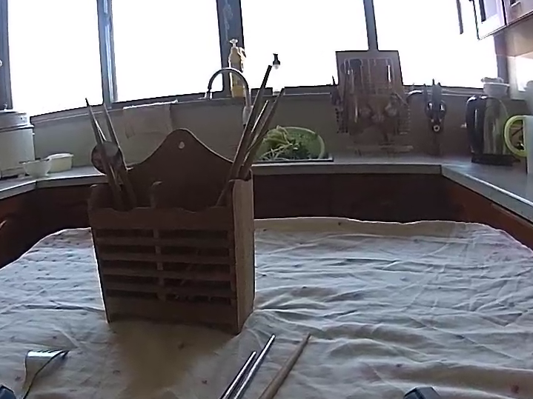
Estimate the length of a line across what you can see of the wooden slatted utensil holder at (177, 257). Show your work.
Real size ≈ 18.8 cm
Opposite edges: (171, 132), (171, 321)
Size in pixels = 321 − 132 = 189 px
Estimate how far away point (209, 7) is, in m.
1.985
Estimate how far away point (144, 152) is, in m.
2.020
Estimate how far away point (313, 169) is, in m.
1.348
